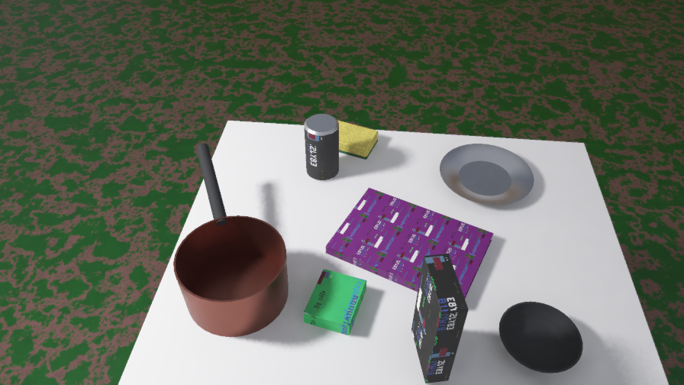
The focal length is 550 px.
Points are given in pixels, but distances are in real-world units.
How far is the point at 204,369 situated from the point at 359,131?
58.8cm

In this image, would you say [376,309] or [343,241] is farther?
[343,241]

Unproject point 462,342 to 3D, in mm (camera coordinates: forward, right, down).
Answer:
(841, 185, 229)

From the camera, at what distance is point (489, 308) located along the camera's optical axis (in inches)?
34.85

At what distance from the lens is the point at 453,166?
3.685 feet

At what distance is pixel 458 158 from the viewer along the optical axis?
44.83 inches

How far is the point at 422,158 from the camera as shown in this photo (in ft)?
3.791

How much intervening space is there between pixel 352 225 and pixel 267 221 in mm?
160

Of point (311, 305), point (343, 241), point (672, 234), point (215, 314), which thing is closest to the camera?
point (215, 314)

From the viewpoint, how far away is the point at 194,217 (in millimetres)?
1029

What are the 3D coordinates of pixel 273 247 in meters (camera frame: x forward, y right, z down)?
(0.914, -0.113, 0.092)

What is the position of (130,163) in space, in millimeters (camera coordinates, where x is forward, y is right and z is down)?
(2384, -914, -127)

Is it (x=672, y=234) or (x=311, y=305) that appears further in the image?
(x=672, y=234)

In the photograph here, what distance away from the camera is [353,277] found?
2.936ft

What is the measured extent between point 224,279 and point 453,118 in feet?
6.313

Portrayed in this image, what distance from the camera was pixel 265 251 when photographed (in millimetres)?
940

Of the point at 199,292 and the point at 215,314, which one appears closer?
the point at 215,314

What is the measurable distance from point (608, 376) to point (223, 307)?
56.8cm

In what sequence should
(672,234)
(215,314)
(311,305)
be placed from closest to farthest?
(215,314) < (311,305) < (672,234)

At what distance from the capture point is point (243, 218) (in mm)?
900

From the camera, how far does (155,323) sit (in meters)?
0.863

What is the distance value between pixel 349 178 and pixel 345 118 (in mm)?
1550

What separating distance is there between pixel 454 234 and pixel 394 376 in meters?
0.288
